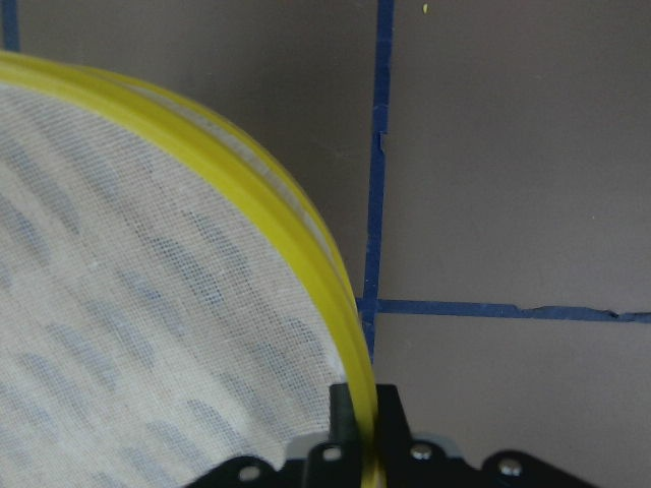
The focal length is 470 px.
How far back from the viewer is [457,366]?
13.53 inches

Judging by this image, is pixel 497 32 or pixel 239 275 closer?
pixel 239 275

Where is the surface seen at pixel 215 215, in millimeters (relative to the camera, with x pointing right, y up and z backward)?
(-36, 9, -150)

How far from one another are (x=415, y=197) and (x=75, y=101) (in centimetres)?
23.6

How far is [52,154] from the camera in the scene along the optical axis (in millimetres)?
146

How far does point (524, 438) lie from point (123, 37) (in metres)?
0.397

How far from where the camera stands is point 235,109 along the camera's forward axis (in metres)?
0.308

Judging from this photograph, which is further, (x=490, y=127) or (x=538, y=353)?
(x=538, y=353)

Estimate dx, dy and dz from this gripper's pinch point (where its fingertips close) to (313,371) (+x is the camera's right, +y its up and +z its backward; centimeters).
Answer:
(-1.6, 1.4, -0.1)

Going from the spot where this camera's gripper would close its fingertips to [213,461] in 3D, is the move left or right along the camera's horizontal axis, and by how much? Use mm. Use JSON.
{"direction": "left", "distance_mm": 55}

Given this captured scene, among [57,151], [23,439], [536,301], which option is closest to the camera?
[57,151]

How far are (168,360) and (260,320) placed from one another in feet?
0.128

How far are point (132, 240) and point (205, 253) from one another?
0.081 feet

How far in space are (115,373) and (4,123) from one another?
0.302ft

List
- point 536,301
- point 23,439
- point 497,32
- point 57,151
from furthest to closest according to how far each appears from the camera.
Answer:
point 536,301, point 497,32, point 23,439, point 57,151

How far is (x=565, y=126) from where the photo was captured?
0.309 m

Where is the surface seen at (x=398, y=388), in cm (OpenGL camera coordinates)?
(5.2, -10.6, -34.7)

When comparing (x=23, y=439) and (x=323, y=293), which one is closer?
(x=323, y=293)

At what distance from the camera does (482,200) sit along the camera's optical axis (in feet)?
1.048

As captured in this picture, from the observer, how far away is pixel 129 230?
0.155 meters

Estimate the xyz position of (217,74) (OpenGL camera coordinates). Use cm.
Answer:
(-7.1, 10.9, -30.3)

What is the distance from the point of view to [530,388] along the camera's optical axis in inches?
13.68

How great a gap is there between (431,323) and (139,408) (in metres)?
0.216

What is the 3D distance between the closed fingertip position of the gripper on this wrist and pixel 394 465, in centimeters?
4.9

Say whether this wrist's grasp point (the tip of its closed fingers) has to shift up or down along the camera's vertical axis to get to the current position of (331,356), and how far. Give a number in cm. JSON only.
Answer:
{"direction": "up", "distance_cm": 2.0}

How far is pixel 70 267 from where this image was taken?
161mm

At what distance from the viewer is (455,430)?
354 millimetres
